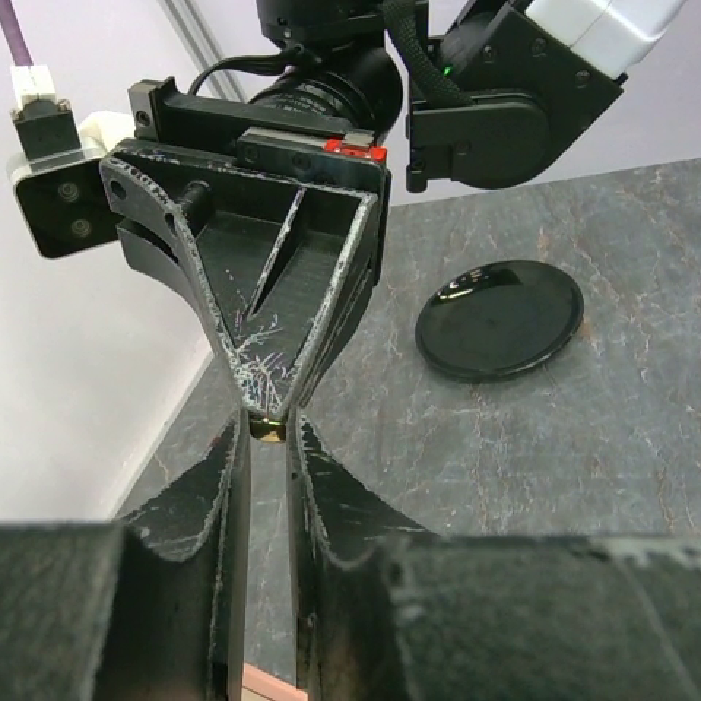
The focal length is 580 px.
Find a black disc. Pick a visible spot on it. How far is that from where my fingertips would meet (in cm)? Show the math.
Where the fingertips would meet: pixel (270, 424), depth ≈ 14.9 cm
Black disc: pixel (504, 317), depth ≈ 53.4 cm
Forward = object depth - fingertip depth = 53.4 - 14.9 = 38.5 cm
Right of the fingertips ≈ 21.4 cm
Down from the fingertips ≈ -5.1 cm
Total distance = √(forward² + right² + down²) = √(38.5² + 21.4² + (-5.1)²) = 44.3 cm
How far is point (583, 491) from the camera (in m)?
0.40
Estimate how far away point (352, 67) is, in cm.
23.9
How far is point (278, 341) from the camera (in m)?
0.16
